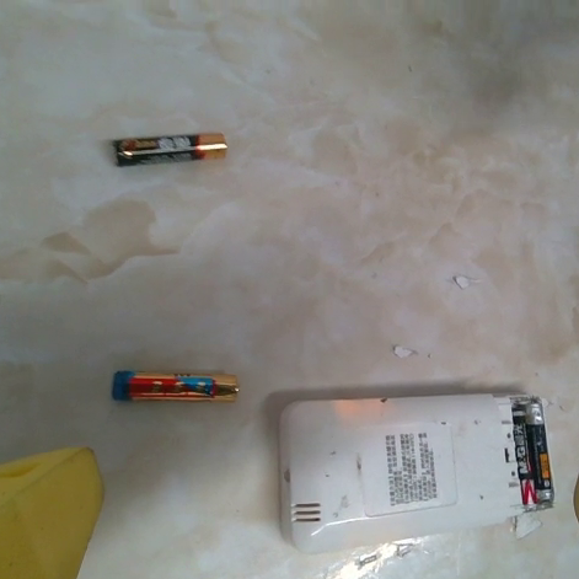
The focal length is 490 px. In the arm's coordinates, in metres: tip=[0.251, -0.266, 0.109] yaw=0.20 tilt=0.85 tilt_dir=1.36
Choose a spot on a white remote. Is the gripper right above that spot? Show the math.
White remote: at (405, 470)
Spot straight below the gripper: (229, 462)
Error right in the picture ≈ 0.063 m
Error up in the picture ≈ -0.002 m
Picture right, in the arm's axes = (cos(yaw), sin(yaw)) = (cos(0.20), sin(0.20)) = (0.980, 0.199)
Picture up, in the arm's axes = (-sin(yaw), cos(yaw)) = (-0.199, 0.980)
Move = error right * picture right + error up * picture up = 0.063 * (0.980, 0.199) + (-0.002) * (-0.199, 0.980) = (0.062, 0.011) m
New position = tip + move = (0.251, -0.266) + (0.062, 0.011) = (0.313, -0.255) m
Distance to move = sqrt(0.062^2 + 0.011^2) = 0.063 m
Lined up (within 0.02 m)? 0.063 >= 0.02, so no
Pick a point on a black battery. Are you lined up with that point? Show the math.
Black battery: at (537, 455)
Spot straight below the gripper: (229, 462)
Error right in the picture ≈ 0.132 m
Error up in the picture ≈ 0.004 m
Picture right, in the arm's axes = (cos(yaw), sin(yaw)) = (cos(0.20), sin(0.20)) = (0.980, 0.199)
Picture up, in the arm's axes = (-sin(yaw), cos(yaw)) = (-0.199, 0.980)
Move = error right * picture right + error up * picture up = 0.132 * (0.980, 0.199) + 0.004 * (-0.199, 0.980) = (0.129, 0.030) m
New position = tip + move = (0.251, -0.266) + (0.129, 0.030) = (0.380, -0.236) m
Distance to move = sqrt(0.129^2 + 0.030^2) = 0.132 m
Lined up (within 0.02 m)? 0.132 >= 0.02, so no
